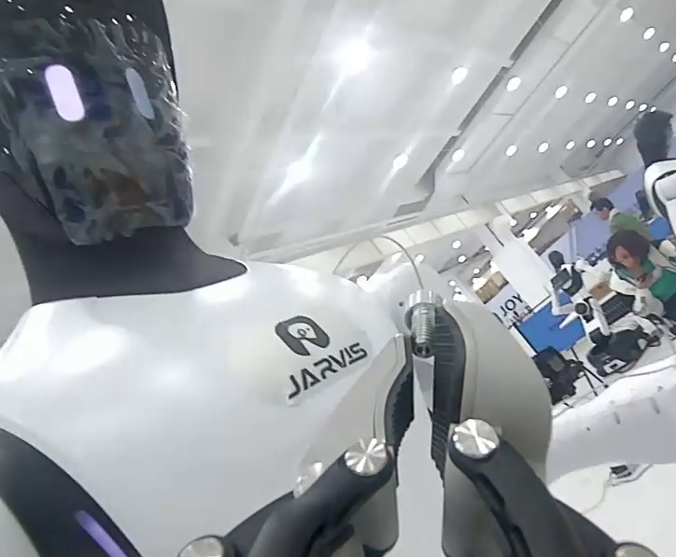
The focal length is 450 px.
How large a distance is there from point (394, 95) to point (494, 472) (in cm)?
582.3

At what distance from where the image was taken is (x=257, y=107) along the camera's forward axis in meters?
4.79

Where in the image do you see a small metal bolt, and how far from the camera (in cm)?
[422, 322], 12.5 cm

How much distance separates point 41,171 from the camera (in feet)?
1.08

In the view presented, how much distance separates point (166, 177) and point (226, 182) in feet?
17.11

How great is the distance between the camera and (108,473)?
0.23 m

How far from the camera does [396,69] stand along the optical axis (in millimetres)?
5124

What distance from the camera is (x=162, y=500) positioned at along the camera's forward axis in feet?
0.74

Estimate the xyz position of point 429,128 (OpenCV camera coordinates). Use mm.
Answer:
(1288, -2014, 6145)

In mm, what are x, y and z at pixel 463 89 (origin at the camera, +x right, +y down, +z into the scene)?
(1654, -2417, 5808)

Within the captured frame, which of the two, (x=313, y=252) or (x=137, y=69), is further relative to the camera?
(x=313, y=252)

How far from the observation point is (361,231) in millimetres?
7013

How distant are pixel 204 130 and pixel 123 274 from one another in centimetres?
481.0

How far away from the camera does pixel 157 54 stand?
1.230 feet

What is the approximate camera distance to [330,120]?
209.38 inches

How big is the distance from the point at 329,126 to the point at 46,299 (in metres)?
5.32

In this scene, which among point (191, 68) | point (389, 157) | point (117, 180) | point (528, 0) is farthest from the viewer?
point (389, 157)
